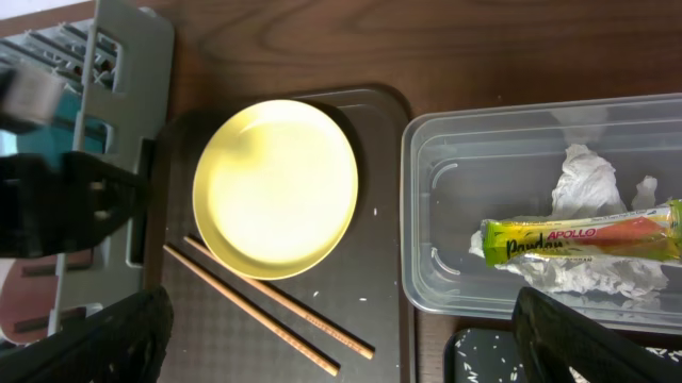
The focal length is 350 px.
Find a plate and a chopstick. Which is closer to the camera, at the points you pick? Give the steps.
Plate: at (275, 189), depth ≈ 37.3 cm
Chopstick: at (315, 356), depth ≈ 33.3 cm
Depths: 33.3 < 37.3
Answer: chopstick
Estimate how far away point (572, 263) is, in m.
0.254
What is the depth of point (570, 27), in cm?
31.6
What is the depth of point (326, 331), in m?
0.335
